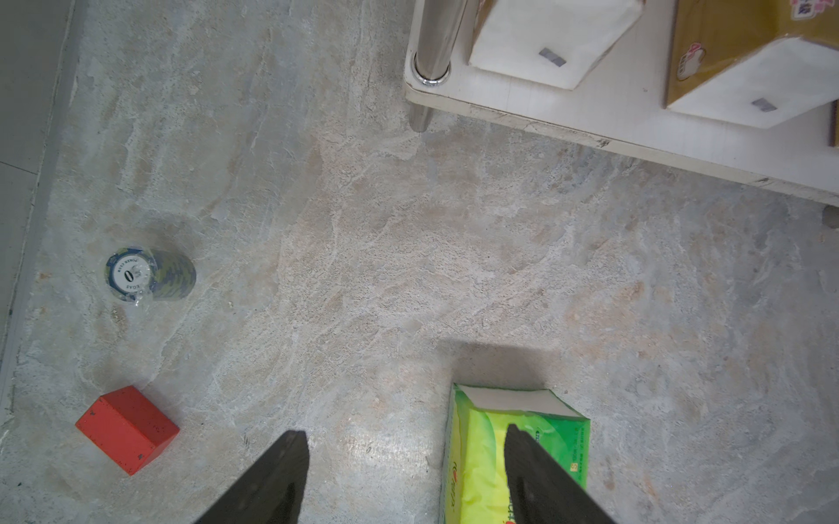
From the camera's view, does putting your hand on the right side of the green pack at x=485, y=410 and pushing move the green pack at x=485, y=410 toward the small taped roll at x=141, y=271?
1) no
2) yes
2

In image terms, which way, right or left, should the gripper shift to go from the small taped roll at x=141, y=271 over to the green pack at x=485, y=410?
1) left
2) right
2

